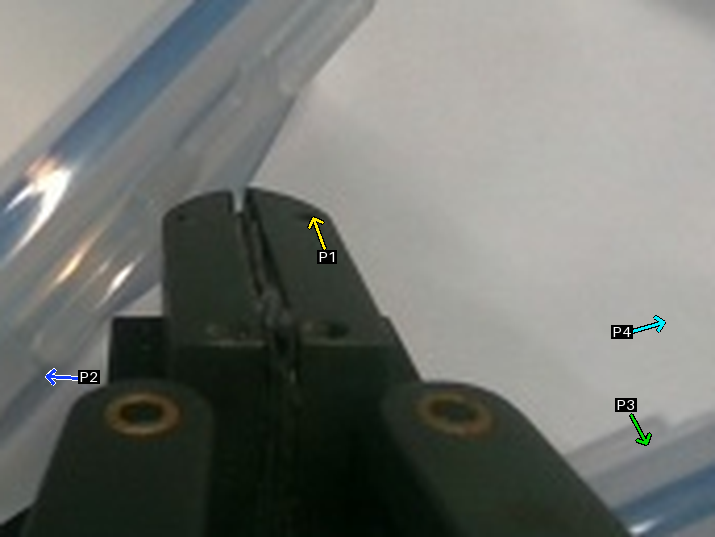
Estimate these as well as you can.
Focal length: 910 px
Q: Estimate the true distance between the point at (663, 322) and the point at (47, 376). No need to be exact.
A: 11 centimeters.
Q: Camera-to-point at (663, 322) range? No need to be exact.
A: 17 centimeters.
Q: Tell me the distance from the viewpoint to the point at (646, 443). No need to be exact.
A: 16 centimeters.
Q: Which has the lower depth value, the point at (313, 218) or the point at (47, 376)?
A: The point at (313, 218).
